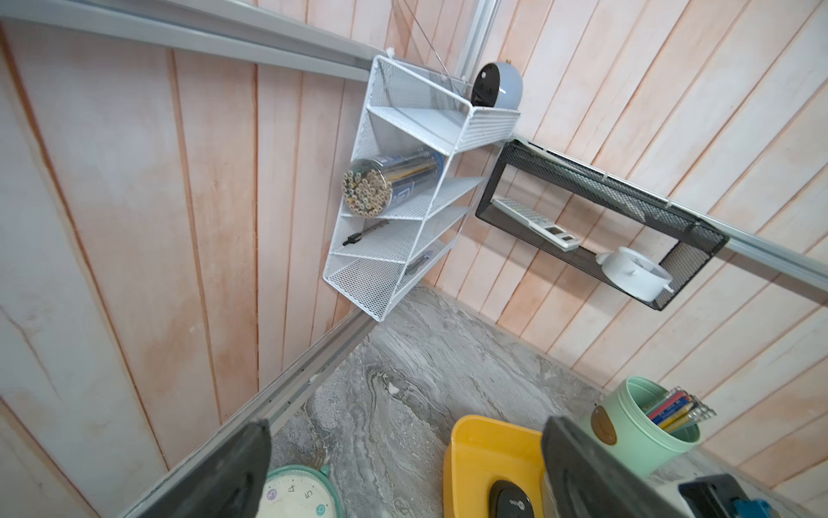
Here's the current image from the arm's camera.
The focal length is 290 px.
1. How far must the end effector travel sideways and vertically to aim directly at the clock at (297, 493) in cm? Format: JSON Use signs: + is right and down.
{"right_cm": -12.5, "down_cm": 28.2}
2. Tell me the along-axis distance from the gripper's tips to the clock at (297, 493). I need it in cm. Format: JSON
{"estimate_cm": 12.4}
